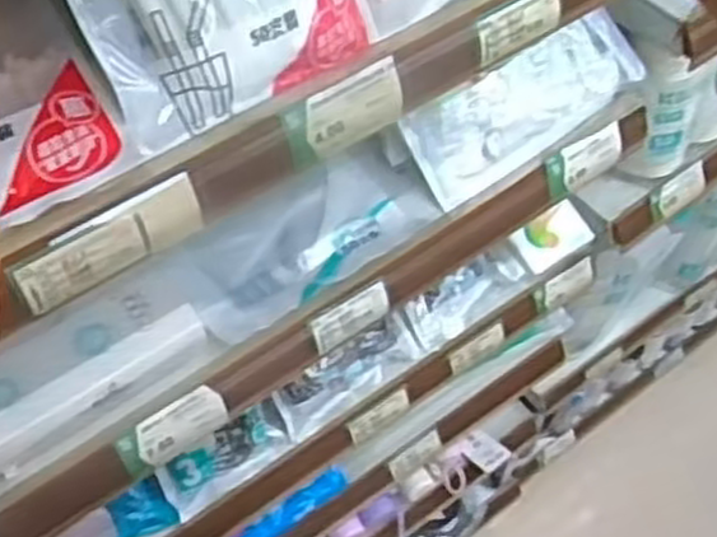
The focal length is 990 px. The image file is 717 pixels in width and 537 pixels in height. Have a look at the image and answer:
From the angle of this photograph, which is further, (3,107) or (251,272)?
(251,272)

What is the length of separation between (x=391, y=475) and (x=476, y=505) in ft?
1.194

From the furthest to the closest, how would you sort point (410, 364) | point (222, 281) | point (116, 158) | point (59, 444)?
1. point (410, 364)
2. point (222, 281)
3. point (59, 444)
4. point (116, 158)

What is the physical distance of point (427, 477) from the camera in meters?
1.140

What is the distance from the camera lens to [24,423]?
1.809 feet

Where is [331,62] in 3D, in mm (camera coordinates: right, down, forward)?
(-14, -103, 487)

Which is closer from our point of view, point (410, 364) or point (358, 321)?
point (358, 321)

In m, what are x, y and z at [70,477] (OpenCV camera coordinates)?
(-0.168, 0.121, 0.579)

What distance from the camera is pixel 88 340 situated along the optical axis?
0.583 m

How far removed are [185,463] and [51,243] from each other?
1.203 ft

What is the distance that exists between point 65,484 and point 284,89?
0.270 metres

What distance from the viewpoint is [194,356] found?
59.8 centimetres

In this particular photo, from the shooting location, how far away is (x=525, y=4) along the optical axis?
1.742 feet

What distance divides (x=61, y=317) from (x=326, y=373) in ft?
0.872

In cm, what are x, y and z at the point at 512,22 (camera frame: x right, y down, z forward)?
(8.4, -13.5, 53.4)

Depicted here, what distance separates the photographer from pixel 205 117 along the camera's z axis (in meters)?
0.460

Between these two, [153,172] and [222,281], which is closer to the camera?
[153,172]

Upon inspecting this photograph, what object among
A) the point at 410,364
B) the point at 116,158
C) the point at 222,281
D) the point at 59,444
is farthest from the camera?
the point at 410,364

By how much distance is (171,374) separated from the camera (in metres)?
0.592

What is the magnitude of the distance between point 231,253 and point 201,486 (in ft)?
0.666

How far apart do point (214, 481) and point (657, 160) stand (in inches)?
18.74

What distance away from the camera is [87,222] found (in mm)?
440

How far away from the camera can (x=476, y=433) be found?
47.55 inches
